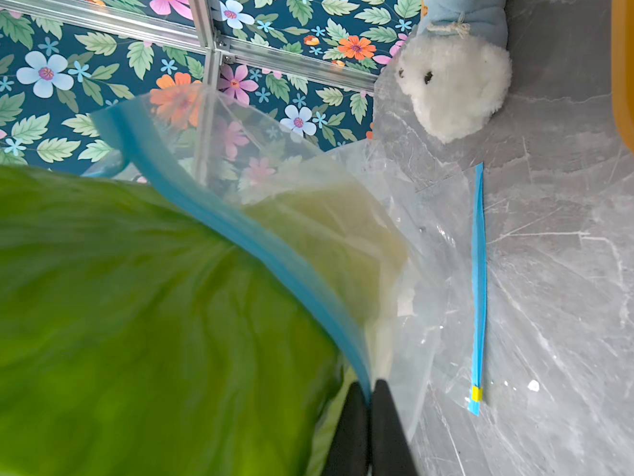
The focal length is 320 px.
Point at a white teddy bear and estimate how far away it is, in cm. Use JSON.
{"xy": [452, 64], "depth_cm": 32.8}
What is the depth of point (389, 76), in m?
0.717
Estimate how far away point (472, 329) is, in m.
0.386
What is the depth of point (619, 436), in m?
0.230
